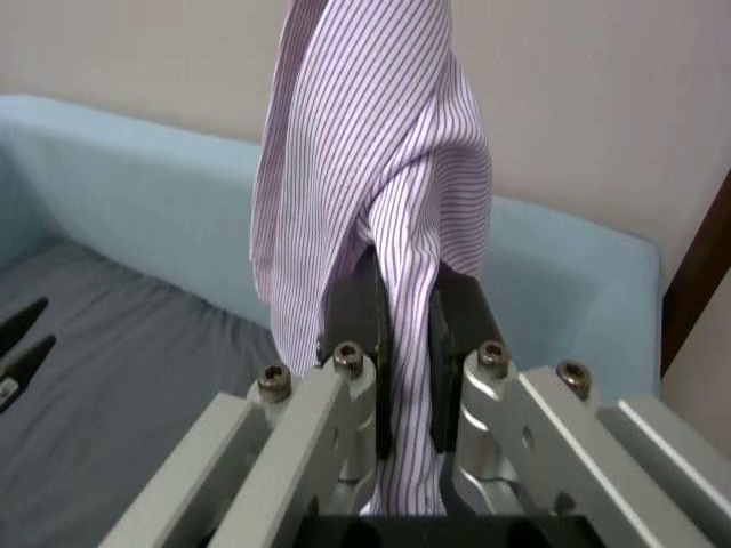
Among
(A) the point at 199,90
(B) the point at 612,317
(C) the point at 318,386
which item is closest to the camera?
(C) the point at 318,386

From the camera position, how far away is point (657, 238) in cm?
61.7

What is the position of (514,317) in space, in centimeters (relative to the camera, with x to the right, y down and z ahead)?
(28.2, 5.9, 68.9)

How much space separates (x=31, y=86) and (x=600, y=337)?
57.73 inches

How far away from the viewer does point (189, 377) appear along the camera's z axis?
0.846 metres

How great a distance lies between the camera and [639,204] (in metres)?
0.605

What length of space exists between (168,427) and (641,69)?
37.38 inches

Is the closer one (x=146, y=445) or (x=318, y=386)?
(x=318, y=386)

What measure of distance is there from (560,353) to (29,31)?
1353 mm

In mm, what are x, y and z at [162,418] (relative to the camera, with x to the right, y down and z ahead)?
(-422, 227, 787)

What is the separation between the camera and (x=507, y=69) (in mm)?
577

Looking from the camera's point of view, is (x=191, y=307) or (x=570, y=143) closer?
(x=570, y=143)

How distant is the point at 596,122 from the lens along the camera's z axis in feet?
1.864

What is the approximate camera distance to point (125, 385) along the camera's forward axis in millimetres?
817

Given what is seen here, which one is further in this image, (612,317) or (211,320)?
(211,320)

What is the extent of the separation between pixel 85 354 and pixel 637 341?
43.25 inches

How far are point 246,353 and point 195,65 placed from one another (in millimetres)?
493

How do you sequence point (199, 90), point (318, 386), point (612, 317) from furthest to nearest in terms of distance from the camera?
point (199, 90) > point (612, 317) > point (318, 386)

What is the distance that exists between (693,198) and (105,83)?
123.6 cm

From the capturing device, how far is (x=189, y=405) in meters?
0.802

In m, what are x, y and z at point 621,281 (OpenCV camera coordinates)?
(0.422, 0.007, 0.602)

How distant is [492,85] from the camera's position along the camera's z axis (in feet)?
1.960

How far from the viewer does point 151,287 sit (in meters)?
1.016
